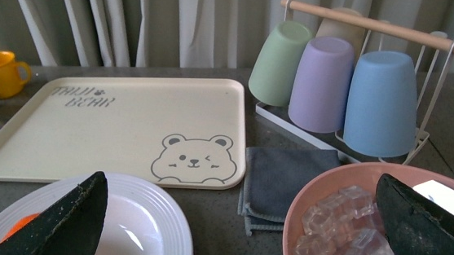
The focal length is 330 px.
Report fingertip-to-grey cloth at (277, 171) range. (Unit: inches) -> about 12.6 inches
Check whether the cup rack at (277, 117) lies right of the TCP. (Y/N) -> Y
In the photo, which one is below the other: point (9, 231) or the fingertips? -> point (9, 231)
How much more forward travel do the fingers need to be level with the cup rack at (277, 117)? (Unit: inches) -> about 14.0 inches
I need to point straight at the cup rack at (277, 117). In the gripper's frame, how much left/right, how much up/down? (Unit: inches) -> 3.4 inches to the right, 7.6 inches down
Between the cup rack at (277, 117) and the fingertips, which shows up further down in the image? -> the fingertips
